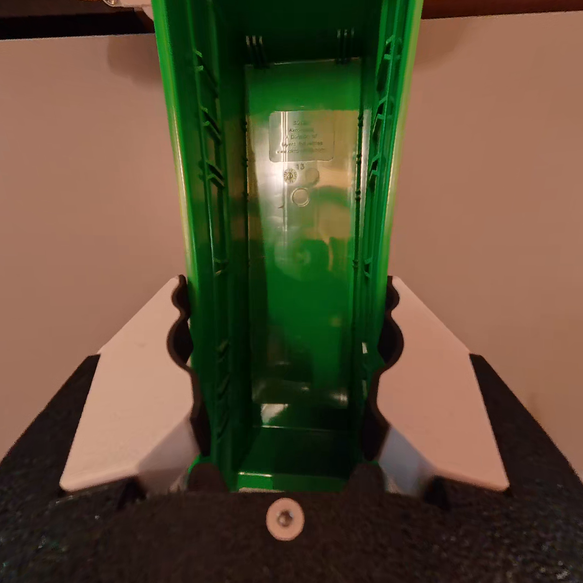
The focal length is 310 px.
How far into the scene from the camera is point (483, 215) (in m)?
0.36

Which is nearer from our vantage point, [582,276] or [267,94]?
[267,94]

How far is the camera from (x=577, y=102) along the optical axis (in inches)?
13.50

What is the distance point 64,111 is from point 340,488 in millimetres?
461

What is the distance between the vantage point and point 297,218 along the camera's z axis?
0.21 m

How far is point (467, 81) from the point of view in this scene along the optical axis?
343 mm

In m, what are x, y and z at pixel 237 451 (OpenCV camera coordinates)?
(-0.036, 0.108, 0.199)

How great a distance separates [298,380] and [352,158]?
154mm

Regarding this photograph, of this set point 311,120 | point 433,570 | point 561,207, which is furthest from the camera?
point 561,207

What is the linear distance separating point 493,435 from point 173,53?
0.17 metres

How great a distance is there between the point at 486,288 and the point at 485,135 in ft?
0.55

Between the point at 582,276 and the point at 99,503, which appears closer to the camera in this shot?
the point at 99,503

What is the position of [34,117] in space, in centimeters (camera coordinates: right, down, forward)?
(-28.8, -19.3, 35.3)

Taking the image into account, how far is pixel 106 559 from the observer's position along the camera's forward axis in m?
0.04

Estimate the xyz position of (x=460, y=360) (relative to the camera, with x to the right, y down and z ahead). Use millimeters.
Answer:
(47, 20, 86)

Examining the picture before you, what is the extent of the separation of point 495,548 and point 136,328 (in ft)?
0.33

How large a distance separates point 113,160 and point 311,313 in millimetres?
306

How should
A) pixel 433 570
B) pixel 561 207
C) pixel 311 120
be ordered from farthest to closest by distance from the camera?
pixel 561 207, pixel 311 120, pixel 433 570

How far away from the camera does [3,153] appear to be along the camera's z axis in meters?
0.36

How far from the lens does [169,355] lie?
0.283 ft

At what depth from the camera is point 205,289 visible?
0.497 ft

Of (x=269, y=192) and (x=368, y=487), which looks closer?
(x=368, y=487)

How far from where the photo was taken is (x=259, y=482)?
197 millimetres
